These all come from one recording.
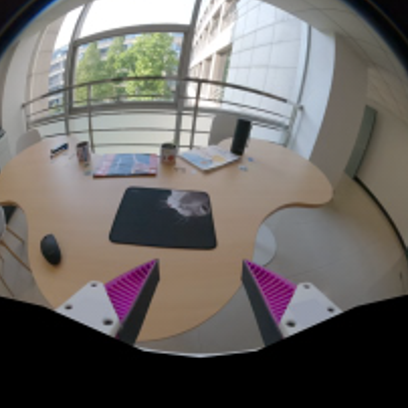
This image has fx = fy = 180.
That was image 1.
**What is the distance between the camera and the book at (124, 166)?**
70.0 centimetres

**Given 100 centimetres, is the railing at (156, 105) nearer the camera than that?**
No

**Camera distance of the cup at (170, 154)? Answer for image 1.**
73.4 centimetres

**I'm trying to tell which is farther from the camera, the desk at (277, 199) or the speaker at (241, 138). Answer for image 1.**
The speaker

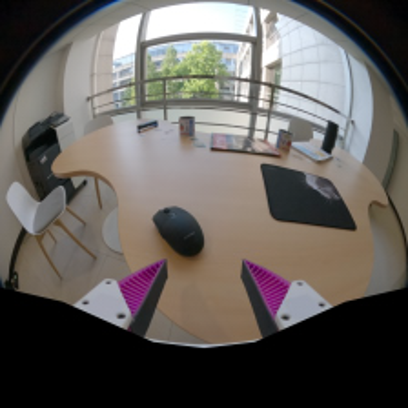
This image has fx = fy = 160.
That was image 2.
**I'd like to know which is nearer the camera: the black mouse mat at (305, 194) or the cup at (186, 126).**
The black mouse mat

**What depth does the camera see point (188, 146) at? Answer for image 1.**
210.7 centimetres

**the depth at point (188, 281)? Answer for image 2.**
21.0 centimetres

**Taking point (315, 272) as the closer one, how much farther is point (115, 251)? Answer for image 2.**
82.6 centimetres

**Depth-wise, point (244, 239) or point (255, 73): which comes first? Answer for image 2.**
Point (244, 239)

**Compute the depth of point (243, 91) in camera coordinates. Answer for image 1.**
180.1 centimetres

